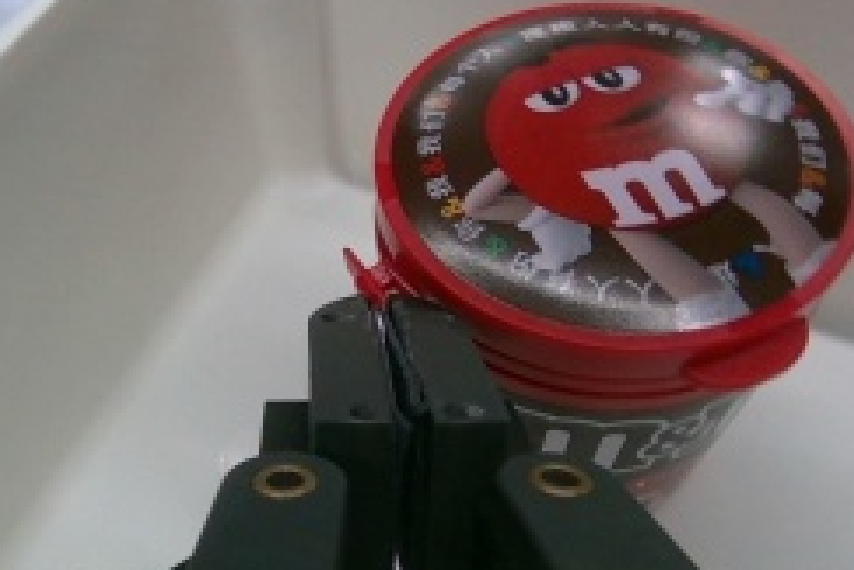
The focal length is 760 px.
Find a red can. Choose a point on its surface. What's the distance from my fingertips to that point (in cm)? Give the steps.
Where the fingertips would meet: pixel (394, 383), depth ≈ 11.2 cm
Red can: pixel (621, 159), depth ≈ 10.3 cm
Ahead = object depth - fingertip depth = 10.3 - 11.2 = -0.9 cm
Right of the fingertips ≈ 3.0 cm
Down from the fingertips ≈ -3.1 cm
Distance = √(ahead² + right² + down²) = √((-0.9)² + 3.0² + (-3.1)²) = 4.4 cm
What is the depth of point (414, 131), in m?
0.094
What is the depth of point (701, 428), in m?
0.094
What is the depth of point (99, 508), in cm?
16.4
